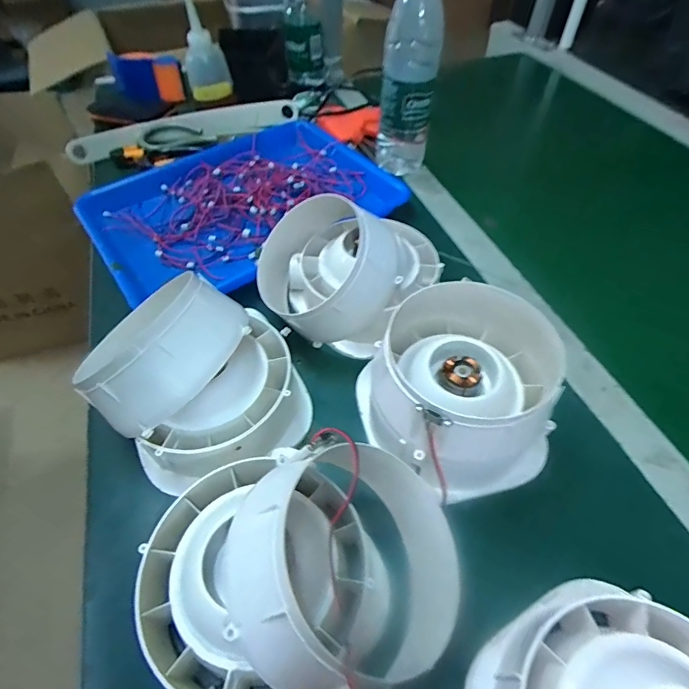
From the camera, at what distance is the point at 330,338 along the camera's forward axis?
0.366m

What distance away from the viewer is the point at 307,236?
41.2 cm

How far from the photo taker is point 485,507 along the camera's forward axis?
33.1cm

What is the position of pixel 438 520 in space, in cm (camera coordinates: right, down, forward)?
(7.2, 13.6, 32.6)

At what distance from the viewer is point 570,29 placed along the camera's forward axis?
80.9 centimetres

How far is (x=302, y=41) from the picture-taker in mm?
659

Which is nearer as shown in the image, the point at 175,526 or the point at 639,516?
the point at 175,526

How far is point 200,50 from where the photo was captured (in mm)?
574

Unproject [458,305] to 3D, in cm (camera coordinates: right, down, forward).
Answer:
(8.6, -2.9, 31.9)

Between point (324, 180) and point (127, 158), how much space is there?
28.0 centimetres

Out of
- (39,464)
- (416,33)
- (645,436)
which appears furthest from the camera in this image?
(39,464)

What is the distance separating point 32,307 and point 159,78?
2.722ft

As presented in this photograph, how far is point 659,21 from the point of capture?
2.724ft

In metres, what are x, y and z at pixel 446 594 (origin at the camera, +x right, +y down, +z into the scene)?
(0.076, 0.185, 0.314)

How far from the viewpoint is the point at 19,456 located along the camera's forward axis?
1.196m

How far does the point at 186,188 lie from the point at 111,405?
1.180ft

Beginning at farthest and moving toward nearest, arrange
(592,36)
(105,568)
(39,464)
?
(39,464), (592,36), (105,568)

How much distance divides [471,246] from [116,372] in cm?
38.4

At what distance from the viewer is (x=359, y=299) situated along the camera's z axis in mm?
346

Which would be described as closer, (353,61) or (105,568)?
(105,568)

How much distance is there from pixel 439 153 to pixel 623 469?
915 millimetres

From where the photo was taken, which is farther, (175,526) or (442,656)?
(442,656)
